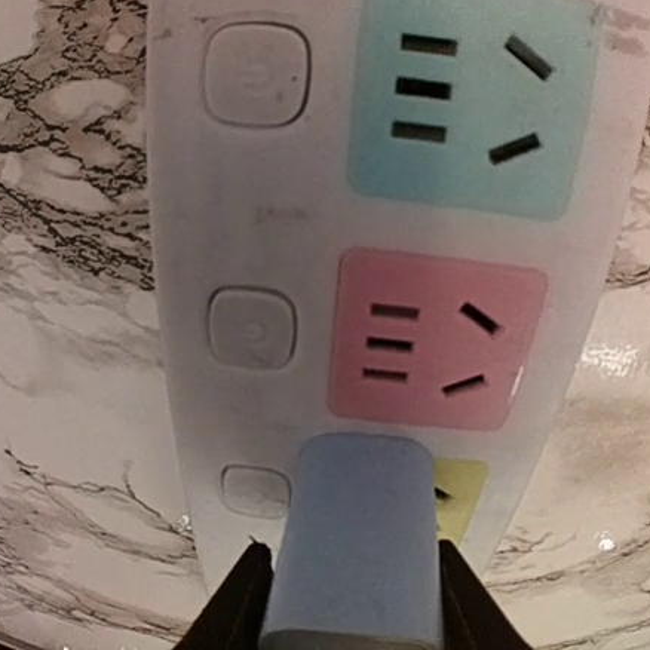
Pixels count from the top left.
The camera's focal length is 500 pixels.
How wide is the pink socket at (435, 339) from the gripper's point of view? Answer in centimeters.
Side to side, the width of the pink socket at (435, 339) is about 3 centimeters.
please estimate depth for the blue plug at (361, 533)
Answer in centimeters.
Along the camera's viewing axis, the blue plug at (361, 533) is 7 centimeters out.
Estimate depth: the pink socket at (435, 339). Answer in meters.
The z-distance from the camera to the pink socket at (435, 339) is 0.08 meters.
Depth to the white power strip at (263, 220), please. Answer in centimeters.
From where the picture was taken, the white power strip at (263, 220) is about 8 centimeters away.
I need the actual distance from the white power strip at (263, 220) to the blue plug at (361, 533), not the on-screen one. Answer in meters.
The segment joining the white power strip at (263, 220) and the blue plug at (361, 533) has a length of 0.05 meters.
